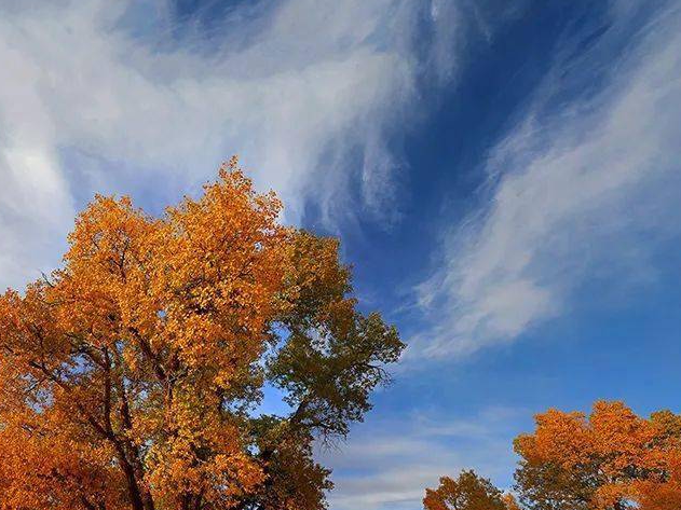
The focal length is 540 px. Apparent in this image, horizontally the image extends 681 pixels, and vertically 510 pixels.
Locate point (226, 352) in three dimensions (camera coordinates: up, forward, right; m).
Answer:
(-3.06, 16.55, -3.62)

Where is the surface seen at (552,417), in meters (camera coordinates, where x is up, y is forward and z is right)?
(-12.34, 41.99, 15.67)

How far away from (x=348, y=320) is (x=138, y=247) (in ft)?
34.1

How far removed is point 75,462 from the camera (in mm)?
18482

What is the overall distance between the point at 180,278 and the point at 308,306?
28.7 feet

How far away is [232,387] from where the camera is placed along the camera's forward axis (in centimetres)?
1973

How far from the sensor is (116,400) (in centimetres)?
1917

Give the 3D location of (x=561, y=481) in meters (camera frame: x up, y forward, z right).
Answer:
(-16.51, 40.35, 15.83)

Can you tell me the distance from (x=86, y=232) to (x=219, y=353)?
6.59 metres

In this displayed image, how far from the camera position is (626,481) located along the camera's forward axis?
38299mm

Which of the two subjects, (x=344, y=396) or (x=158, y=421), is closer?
(x=158, y=421)

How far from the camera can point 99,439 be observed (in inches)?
726

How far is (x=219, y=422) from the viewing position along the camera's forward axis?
53.0 feet

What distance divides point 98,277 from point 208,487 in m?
7.80

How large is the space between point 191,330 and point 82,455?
6.33m

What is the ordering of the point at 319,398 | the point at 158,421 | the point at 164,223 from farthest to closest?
the point at 319,398
the point at 164,223
the point at 158,421

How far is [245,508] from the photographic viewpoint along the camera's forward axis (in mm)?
22339

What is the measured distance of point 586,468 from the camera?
40484 millimetres

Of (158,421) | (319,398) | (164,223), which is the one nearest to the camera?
(158,421)

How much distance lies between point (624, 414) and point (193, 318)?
35.9 m

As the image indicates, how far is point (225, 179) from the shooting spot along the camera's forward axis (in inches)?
715

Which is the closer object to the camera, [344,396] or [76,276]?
[76,276]

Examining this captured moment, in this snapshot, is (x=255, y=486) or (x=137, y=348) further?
(x=255, y=486)
